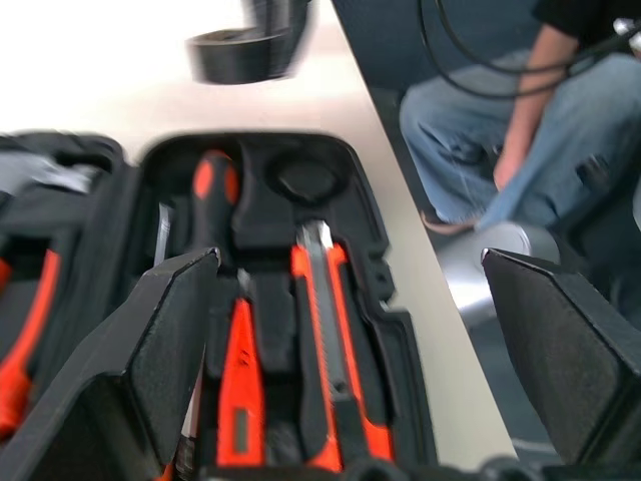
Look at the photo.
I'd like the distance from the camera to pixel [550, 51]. Around 0.766 m.
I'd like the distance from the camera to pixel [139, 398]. Around 0.061 m.
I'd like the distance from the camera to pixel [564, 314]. Around 0.071 m.
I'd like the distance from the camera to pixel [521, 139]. Around 0.783 m.
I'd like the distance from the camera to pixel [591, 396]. Around 0.065 m.
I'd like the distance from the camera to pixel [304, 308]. Around 0.195 m.
